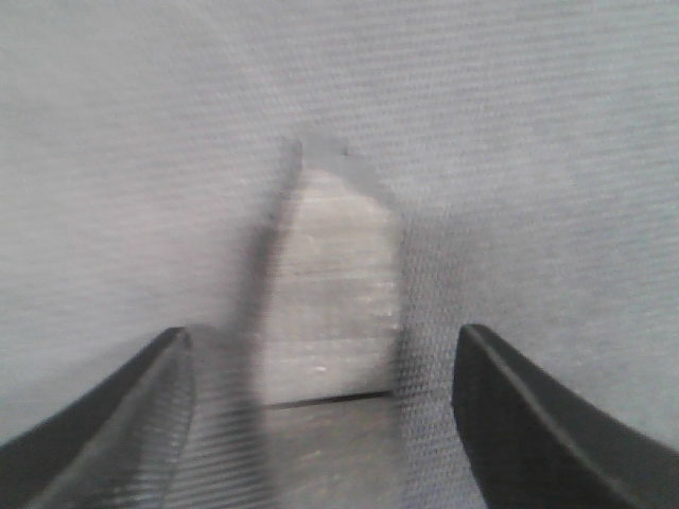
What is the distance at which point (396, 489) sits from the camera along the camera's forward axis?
0.493 ft

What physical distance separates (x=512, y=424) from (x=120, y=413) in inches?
2.57

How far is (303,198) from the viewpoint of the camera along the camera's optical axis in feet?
0.433

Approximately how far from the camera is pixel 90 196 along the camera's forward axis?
0.135 m

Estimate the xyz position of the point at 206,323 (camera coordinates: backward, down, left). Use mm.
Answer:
(-144, 26, 33)

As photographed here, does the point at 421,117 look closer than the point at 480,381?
No

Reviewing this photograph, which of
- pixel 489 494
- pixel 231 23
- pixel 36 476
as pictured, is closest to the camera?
pixel 36 476

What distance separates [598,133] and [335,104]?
7.7cm

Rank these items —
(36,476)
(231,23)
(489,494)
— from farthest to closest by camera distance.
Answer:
(231,23) → (489,494) → (36,476)

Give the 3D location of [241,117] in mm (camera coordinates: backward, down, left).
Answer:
(-138, -30, 22)

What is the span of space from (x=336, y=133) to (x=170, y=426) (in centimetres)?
8.3

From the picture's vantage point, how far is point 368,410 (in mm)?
142

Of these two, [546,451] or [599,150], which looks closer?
[546,451]

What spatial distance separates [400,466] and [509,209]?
0.269 feet

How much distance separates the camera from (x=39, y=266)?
136 millimetres

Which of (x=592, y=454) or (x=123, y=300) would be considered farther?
(x=123, y=300)

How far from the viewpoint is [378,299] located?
5.50 inches

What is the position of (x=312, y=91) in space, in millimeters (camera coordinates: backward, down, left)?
(-140, -37, 4)

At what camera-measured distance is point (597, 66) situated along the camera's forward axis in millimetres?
150

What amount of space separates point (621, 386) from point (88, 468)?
0.156 meters

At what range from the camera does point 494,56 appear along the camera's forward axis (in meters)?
0.145

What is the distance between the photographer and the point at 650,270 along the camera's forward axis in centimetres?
16.0

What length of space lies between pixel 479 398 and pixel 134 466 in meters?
0.066
